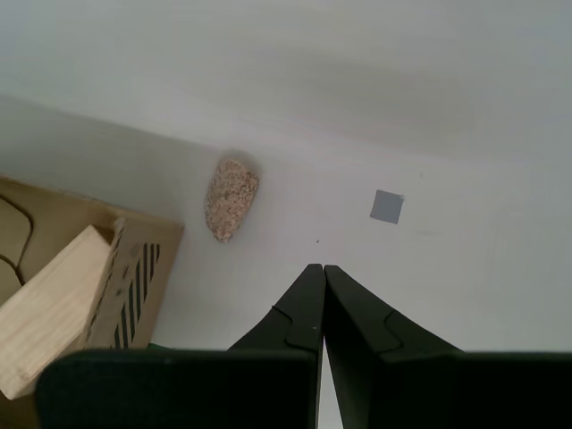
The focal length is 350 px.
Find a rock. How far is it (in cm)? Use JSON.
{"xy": [231, 194], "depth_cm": 29.5}
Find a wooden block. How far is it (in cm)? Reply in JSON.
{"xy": [45, 317], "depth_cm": 26.2}
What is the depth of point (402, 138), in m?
0.313
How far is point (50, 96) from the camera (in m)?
0.335
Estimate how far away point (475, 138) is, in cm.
30.9
